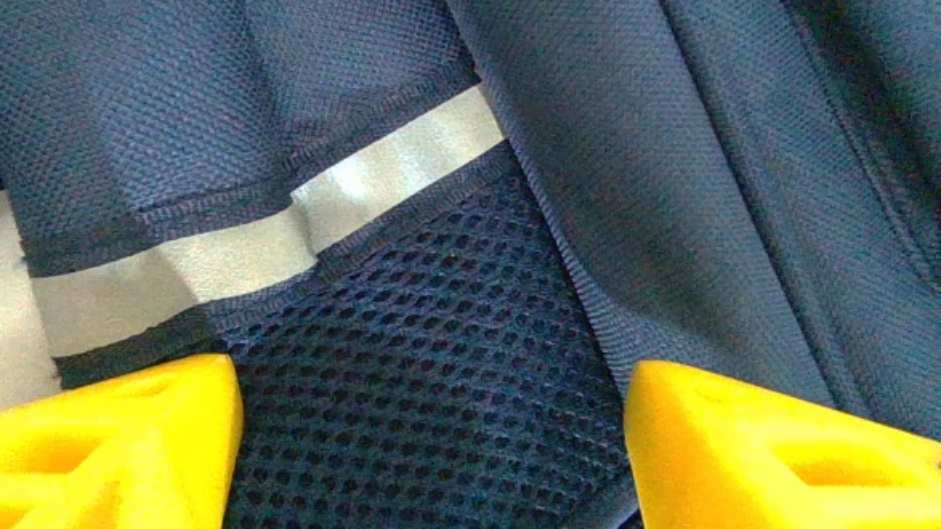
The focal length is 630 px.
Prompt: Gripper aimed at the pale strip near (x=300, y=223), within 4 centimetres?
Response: Yes

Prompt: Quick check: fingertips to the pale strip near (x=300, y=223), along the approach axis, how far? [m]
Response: Along where the gripper points, the separation between its tips and the pale strip near (x=300, y=223) is 0.018 metres.

